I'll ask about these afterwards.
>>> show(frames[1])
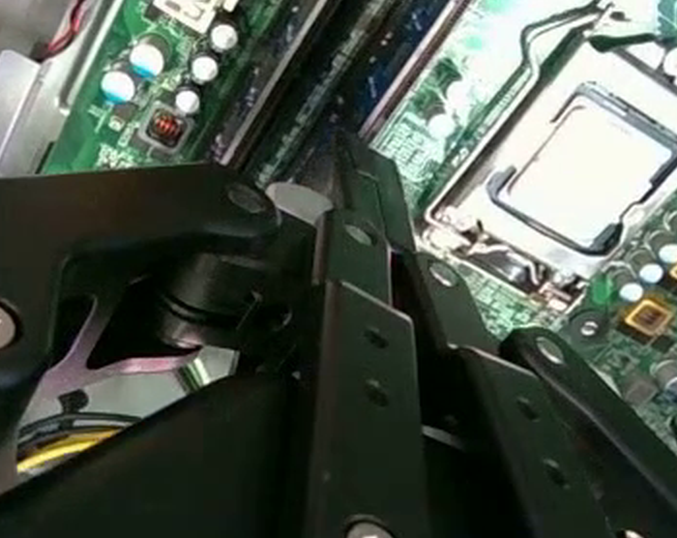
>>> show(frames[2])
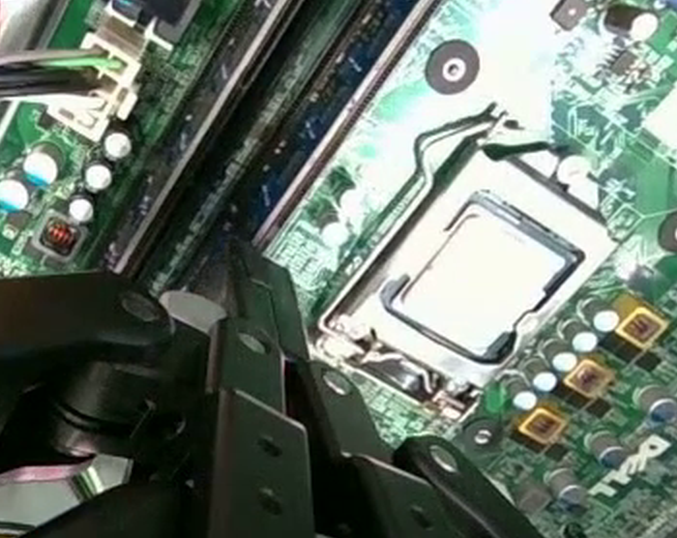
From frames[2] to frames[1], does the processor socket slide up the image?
yes

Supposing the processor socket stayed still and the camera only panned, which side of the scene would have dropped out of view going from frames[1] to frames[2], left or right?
left

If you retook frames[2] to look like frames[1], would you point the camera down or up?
down

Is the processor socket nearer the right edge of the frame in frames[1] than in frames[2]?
yes

